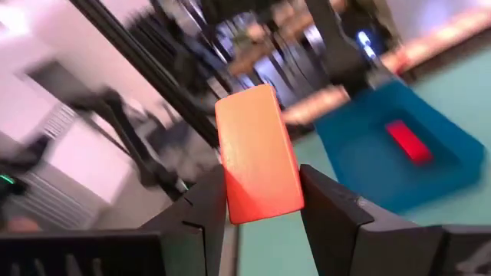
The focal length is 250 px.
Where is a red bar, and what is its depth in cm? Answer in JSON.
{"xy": [406, 142], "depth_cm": 44.2}
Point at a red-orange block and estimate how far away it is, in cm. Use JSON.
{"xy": [257, 154], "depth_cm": 10.1}
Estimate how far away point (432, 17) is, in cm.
224.9
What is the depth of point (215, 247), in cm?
7.9
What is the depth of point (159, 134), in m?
2.620
